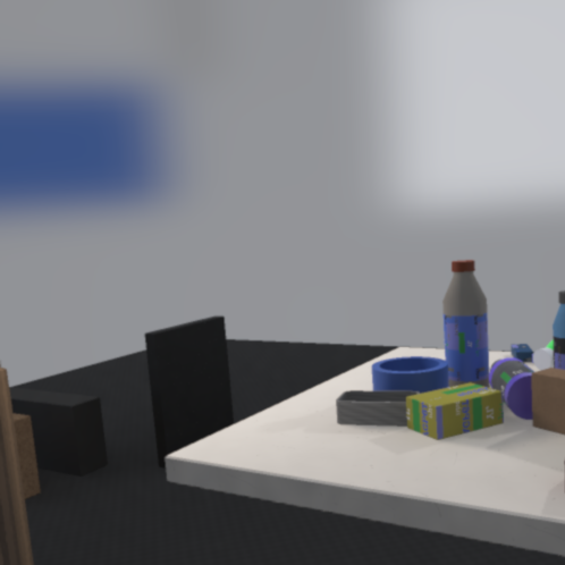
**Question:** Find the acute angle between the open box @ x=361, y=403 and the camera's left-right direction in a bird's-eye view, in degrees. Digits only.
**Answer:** 21

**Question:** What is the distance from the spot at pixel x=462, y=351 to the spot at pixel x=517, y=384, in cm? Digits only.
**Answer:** 14

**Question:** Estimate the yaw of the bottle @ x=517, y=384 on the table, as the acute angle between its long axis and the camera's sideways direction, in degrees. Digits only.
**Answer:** 85

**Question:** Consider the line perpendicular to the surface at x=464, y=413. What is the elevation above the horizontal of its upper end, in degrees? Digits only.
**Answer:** 0

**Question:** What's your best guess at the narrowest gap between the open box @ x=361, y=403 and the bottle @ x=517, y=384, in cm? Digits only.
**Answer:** 9

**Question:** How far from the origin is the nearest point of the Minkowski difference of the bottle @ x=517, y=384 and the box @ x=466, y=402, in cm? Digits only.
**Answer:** 1

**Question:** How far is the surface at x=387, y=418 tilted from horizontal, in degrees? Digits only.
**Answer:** 90

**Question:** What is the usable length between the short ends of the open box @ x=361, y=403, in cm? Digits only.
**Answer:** 9

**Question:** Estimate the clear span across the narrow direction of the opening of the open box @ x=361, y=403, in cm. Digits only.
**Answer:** 5

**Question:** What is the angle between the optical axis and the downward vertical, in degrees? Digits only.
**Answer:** 85

